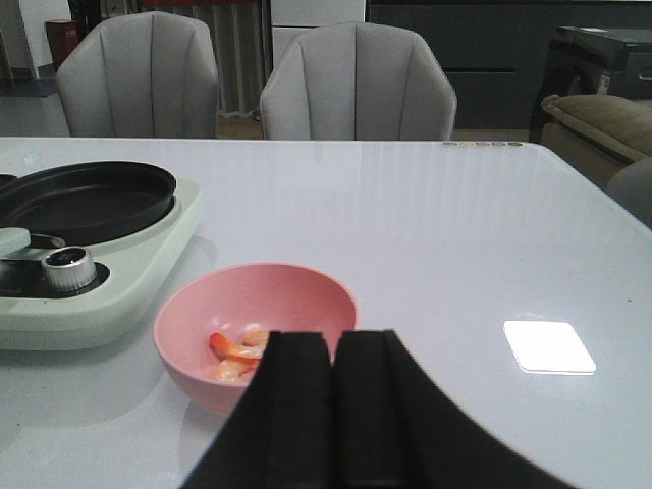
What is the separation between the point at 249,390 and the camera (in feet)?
0.302

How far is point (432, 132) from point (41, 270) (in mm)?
992

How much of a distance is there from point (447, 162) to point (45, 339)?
2.126 feet

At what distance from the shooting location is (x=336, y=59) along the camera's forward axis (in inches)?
50.90

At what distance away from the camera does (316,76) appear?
1283 mm

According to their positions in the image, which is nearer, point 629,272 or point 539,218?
point 629,272

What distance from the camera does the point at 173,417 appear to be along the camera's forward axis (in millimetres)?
334

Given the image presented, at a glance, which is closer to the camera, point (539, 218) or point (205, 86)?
point (539, 218)

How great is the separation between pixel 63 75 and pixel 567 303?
149.0cm

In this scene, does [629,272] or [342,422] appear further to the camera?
[629,272]

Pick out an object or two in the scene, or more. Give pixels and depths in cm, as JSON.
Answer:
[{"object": "pink bowl", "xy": [256, 307], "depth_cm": 39.1}, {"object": "shrimp", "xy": [239, 351], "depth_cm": 35.6}]

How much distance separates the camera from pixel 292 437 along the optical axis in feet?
0.260

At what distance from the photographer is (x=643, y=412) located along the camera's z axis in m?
0.339

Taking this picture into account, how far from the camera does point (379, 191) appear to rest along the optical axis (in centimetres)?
70.5

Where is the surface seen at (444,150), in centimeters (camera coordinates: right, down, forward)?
(21.5, -14.5, 88.6)

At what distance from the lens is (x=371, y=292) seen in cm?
47.0

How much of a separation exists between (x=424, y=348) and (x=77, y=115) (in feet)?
4.739

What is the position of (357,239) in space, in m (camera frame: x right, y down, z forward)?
(0.039, 0.008, 0.568)
